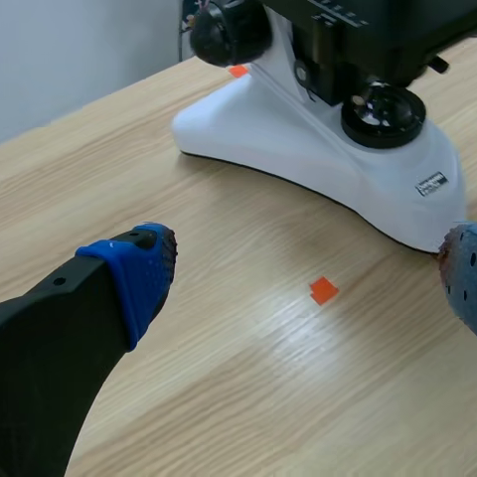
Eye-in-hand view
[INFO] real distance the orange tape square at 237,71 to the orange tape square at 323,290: 33.4 cm.
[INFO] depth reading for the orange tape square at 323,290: 31.4 cm.
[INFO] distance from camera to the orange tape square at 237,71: 50.1 cm.
